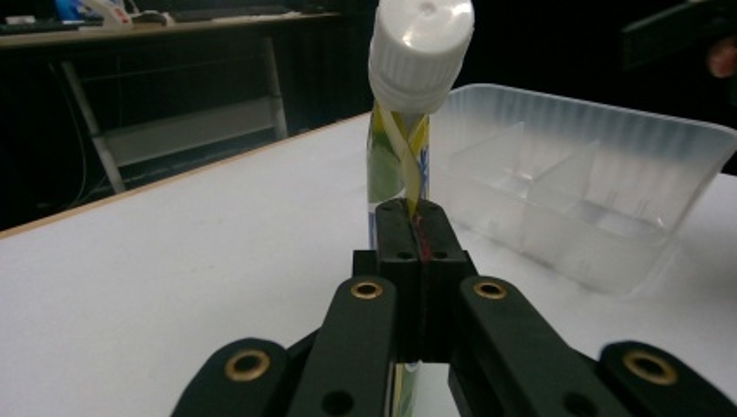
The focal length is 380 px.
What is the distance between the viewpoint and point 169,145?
156.3 cm

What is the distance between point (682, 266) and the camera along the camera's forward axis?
0.956 ft

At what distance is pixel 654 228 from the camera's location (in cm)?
33.5

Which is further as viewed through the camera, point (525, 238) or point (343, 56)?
point (343, 56)

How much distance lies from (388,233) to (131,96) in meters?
1.680

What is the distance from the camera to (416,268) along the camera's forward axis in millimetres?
81

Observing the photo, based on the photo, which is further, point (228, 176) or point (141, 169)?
point (141, 169)

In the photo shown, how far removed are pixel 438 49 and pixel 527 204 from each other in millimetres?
228

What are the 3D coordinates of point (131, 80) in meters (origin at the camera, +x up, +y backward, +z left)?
(0.485, -1.416, 0.899)

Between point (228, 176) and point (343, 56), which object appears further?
point (343, 56)

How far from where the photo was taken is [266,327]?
0.253 meters

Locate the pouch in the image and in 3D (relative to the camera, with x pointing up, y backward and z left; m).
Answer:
(600, 186), at (0.022, -0.364, -0.225)

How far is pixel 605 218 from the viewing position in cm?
35.2

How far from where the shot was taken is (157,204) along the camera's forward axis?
39.8 cm

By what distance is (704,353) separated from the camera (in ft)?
0.742

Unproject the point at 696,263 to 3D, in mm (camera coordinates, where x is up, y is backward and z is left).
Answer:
(-43, -295, -258)

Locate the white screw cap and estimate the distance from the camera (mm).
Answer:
(419, 44), 79 mm

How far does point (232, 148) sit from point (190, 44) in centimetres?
77.6

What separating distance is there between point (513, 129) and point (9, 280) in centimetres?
46.4
